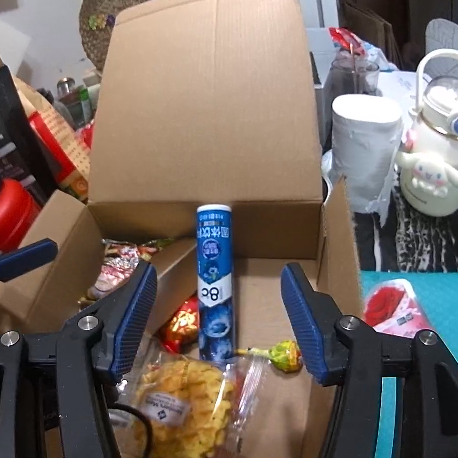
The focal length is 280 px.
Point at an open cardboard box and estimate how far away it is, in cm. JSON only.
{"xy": [335, 247], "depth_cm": 16.6}
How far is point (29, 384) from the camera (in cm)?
5.7
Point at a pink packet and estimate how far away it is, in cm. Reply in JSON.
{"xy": [394, 306], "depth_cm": 19.8}
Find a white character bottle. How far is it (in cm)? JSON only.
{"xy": [439, 137], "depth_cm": 21.5}
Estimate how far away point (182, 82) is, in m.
0.251
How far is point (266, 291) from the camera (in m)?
0.251
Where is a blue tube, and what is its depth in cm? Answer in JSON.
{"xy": [214, 274], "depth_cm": 20.1}
